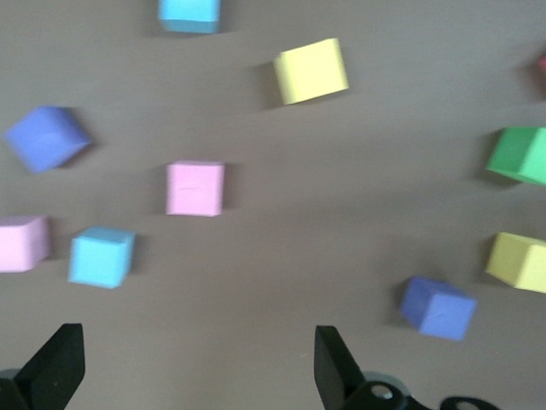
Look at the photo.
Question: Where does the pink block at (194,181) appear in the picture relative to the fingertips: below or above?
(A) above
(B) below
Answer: (A)

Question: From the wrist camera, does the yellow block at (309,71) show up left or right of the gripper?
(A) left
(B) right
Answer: (B)

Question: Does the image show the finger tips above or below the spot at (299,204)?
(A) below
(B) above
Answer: (A)

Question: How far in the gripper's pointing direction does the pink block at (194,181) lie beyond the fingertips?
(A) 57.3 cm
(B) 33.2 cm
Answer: (B)

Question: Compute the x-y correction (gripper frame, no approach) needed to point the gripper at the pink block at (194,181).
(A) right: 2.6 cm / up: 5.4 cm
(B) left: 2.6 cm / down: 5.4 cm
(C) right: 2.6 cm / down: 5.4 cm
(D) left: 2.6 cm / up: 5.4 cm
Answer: (D)

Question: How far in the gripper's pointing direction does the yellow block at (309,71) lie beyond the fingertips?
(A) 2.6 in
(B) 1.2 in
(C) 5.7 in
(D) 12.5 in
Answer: (D)

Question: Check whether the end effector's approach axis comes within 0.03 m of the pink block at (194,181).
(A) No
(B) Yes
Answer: (A)

